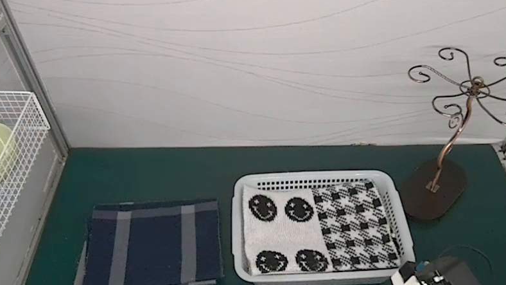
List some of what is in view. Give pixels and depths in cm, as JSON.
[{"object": "navy striped folded scarf", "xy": [127, 246], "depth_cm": 101.3}, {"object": "copper wire jewelry stand", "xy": [433, 190], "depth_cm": 112.4}]
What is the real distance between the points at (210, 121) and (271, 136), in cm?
16.7
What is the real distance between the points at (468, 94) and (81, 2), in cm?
78.5
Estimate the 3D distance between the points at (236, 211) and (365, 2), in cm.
50.5
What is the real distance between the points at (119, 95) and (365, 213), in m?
0.65
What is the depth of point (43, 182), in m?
1.18
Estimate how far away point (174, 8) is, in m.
0.97
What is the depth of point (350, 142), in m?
1.26
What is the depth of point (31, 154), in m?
0.77
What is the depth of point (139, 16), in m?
0.98
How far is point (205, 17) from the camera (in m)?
0.98
